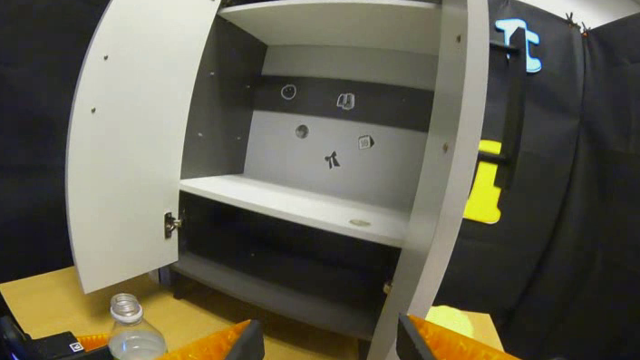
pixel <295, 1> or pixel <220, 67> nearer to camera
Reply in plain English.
Pixel <295, 1> is closer to the camera.
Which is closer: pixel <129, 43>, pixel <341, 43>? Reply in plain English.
Pixel <129, 43>, by the look of it.
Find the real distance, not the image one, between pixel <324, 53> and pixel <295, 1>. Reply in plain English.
Somewhere around 23.3 cm.
